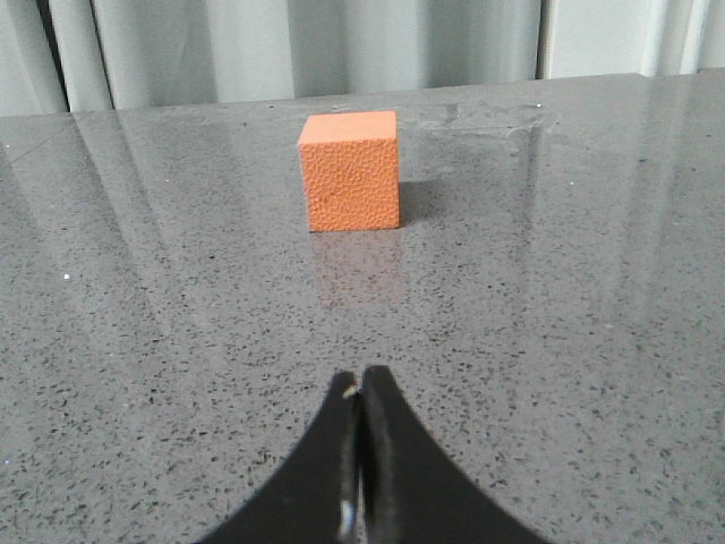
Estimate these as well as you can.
1. From this vantage point, how far off is the orange block seen at (349, 170) in meters?
0.338
2. From this vantage point, how far off is the point at (483, 149) in meters?
0.482
3. From this vantage point, how far off is the point at (170, 498) in meters?
0.187
4. From this vantage point, how far off is the point at (158, 321) in meters?
0.278
5. From this vantage point, how far off is the point at (186, 178) in meters?
0.461
